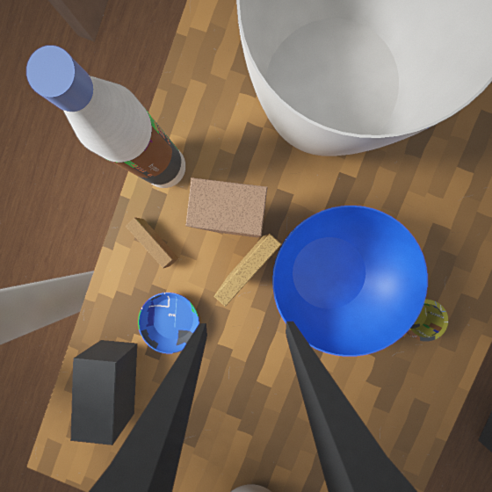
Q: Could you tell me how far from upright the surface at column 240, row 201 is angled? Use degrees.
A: 90
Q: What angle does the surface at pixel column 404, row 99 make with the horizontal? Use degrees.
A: 67
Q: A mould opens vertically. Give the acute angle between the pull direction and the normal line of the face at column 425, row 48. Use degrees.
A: 70
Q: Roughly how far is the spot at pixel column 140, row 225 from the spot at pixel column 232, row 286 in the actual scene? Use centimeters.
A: 16
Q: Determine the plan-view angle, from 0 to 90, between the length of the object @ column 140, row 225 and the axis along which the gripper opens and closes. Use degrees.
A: 49
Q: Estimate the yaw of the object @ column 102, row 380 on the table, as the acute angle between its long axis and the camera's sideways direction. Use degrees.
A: 86
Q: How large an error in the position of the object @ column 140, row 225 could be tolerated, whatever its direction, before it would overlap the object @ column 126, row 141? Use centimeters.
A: 5
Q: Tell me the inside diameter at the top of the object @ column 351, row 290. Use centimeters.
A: 16
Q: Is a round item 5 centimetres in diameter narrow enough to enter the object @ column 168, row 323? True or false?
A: true
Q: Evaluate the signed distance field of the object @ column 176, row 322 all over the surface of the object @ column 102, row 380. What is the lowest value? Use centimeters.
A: 2
